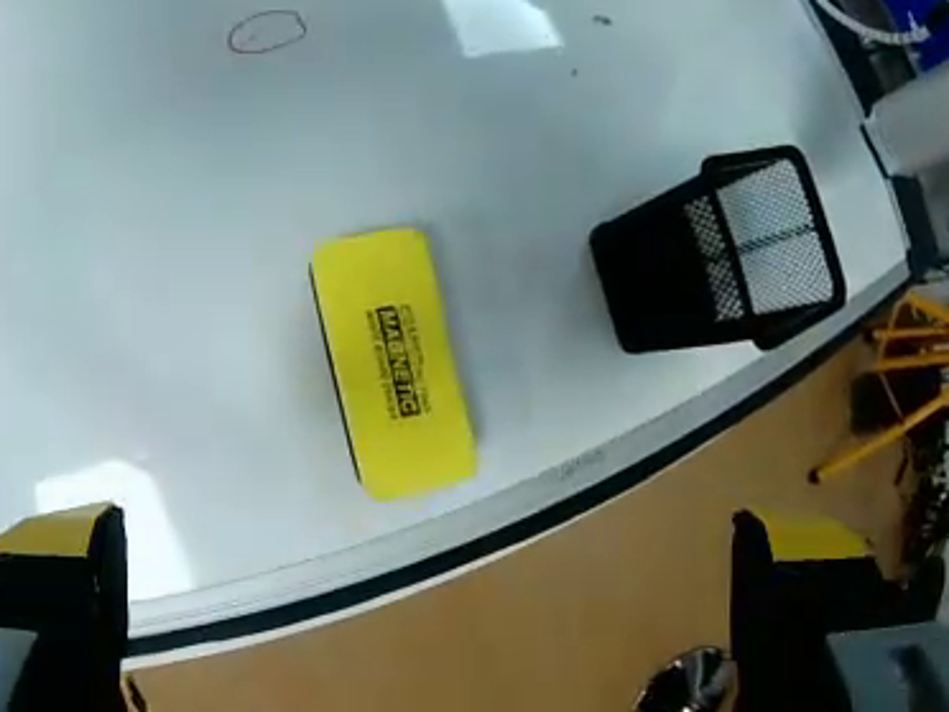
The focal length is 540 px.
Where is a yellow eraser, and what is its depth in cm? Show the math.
Position in the image: (378, 299)
Endpoints: (364, 235), (422, 494)
Span in pixels = sqrt((422 - 364)^2 + (494 - 235)^2) = 265 px
Actual span ≈ 10.9 cm
Distance from the camera = focal length * actual span / span in pixels = 540 * 10.9 / 265 = 22.2 cm
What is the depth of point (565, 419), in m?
0.26
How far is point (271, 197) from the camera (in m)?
0.24
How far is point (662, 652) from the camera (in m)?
1.05
